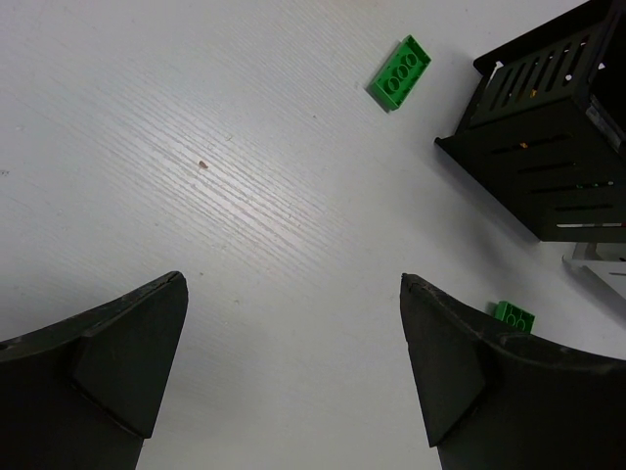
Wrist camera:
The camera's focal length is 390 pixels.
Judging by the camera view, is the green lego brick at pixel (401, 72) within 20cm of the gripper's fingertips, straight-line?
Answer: no
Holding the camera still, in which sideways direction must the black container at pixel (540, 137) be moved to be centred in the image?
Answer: left
